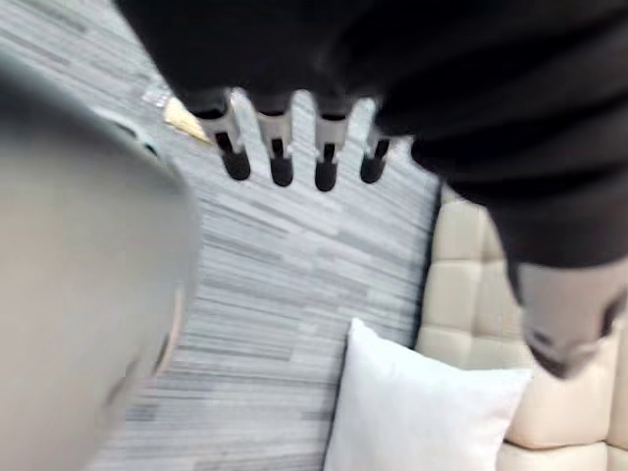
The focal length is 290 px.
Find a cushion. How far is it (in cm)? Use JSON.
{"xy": [413, 412], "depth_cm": 59.1}
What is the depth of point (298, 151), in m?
0.675
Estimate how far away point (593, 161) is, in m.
0.090
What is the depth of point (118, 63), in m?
0.489
